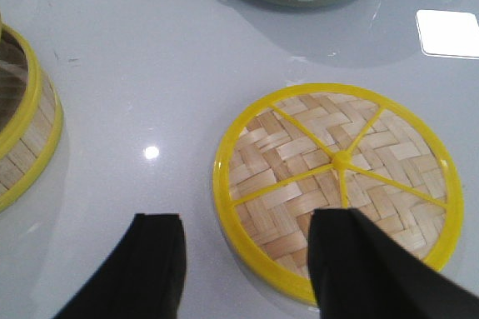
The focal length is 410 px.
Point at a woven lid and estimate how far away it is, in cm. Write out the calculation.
Position in the image: (310, 147)
Opposite edges: (218, 217), (448, 155)
Span in pixels = √((448 - 218)² + (217 - 155)²) = 238 px
True span ≈ 22.0 cm
Distance = focal length × true span / span in pixels = 410 × 22.0 / 238 = 37.9 cm
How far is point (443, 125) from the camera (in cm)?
42.7
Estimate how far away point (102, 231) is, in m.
0.36
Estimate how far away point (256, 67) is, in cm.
46.7
